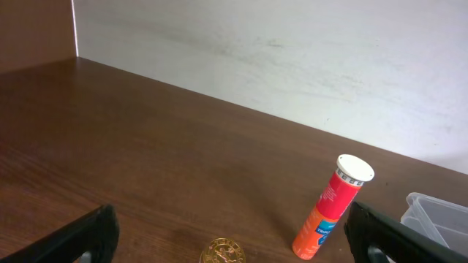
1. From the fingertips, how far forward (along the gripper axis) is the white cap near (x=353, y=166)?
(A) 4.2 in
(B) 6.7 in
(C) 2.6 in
(A) 4.2 in
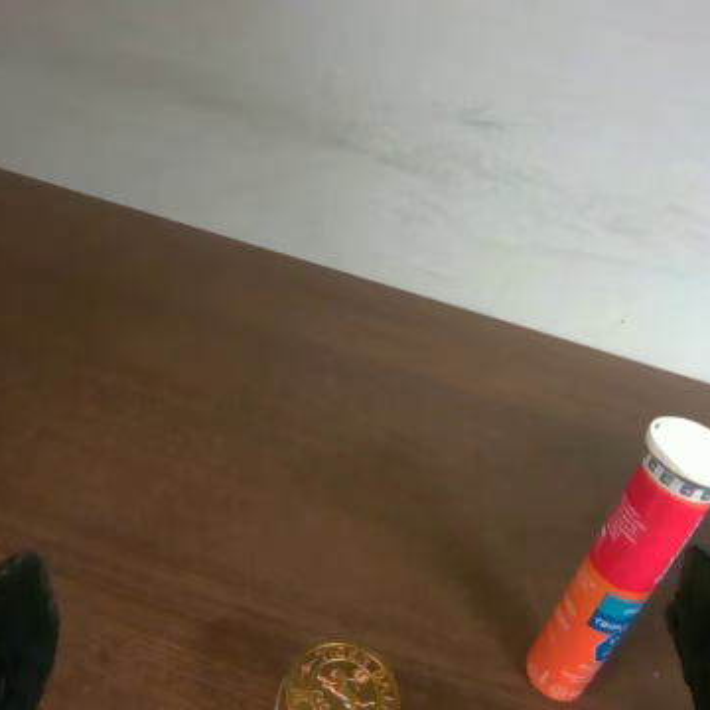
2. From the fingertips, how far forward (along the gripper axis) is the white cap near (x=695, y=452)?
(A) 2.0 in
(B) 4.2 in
(B) 4.2 in
